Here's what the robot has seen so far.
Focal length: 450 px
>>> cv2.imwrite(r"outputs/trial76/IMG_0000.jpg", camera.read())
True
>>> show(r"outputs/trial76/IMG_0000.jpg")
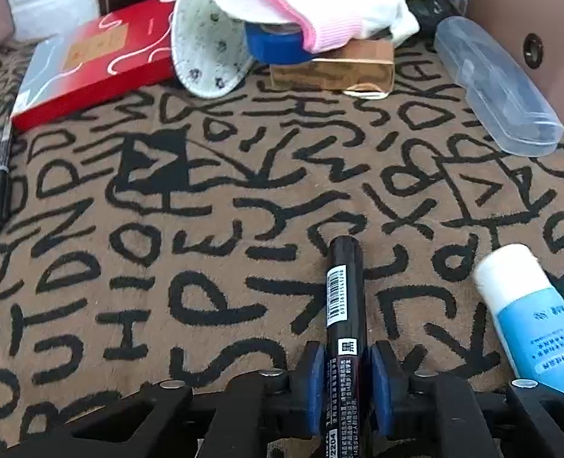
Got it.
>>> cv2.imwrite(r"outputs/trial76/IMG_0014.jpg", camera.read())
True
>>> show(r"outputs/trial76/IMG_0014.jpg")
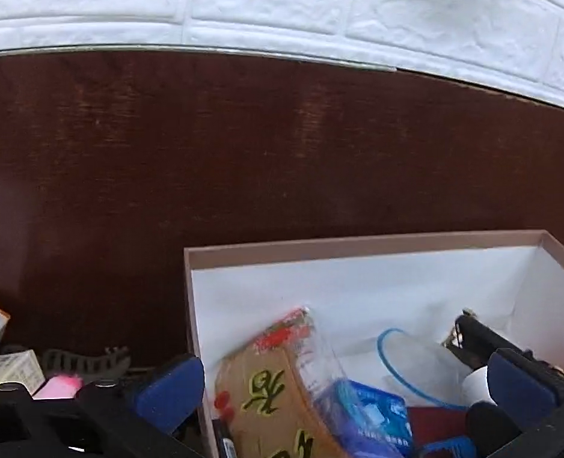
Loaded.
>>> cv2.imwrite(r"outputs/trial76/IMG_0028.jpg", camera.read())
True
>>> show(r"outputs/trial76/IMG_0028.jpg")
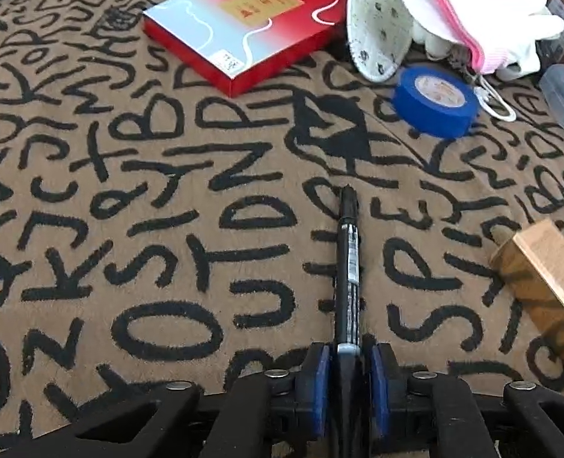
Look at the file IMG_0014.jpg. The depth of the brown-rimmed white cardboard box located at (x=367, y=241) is 30.0 cm.
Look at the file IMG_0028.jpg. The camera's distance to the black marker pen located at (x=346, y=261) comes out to 18.1 cm.
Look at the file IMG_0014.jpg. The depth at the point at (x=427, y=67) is 29.8 cm.
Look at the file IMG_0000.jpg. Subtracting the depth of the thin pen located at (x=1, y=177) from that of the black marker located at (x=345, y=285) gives -7.7 cm.
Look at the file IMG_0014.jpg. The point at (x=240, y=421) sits 25.4 cm from the camera.
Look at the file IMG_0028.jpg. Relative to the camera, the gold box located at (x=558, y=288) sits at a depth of 17.3 cm.
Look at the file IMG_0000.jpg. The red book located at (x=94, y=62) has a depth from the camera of 28.9 cm.
